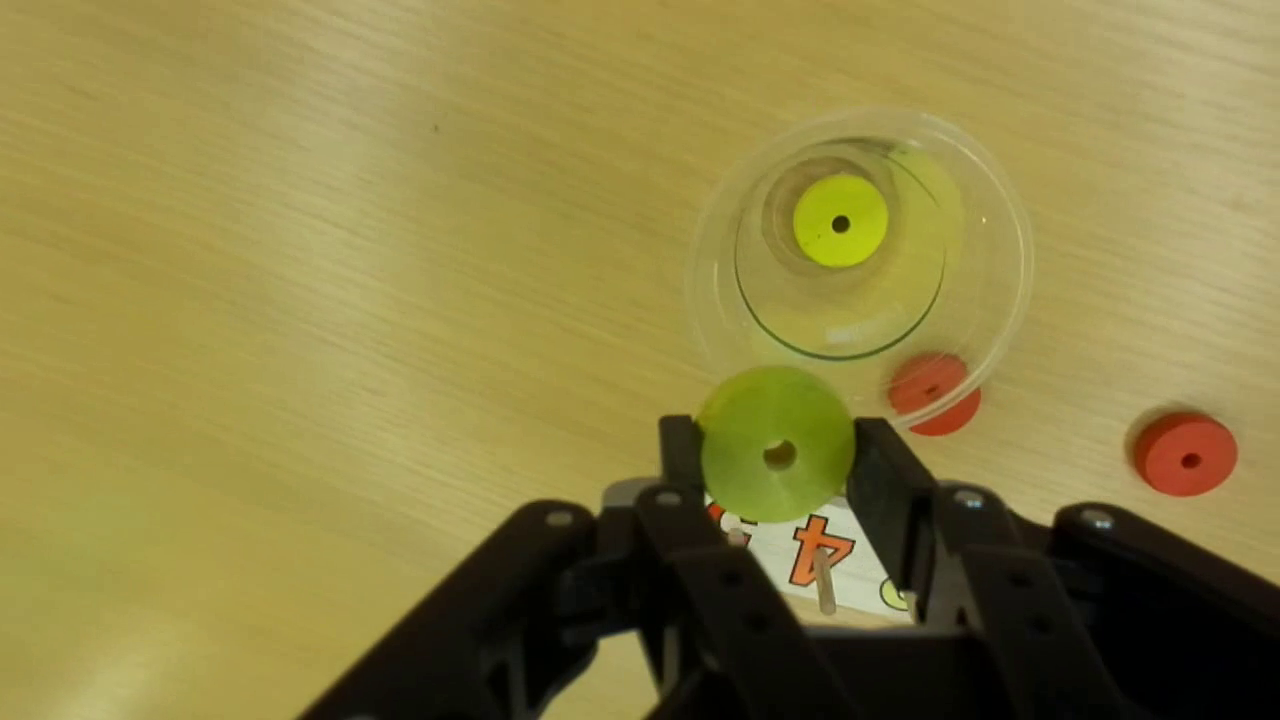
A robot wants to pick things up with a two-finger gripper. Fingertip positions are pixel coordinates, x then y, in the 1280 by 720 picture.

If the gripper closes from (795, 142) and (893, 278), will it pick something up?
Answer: Yes

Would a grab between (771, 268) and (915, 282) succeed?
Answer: No

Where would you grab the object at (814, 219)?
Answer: [[774, 252], [904, 181]]

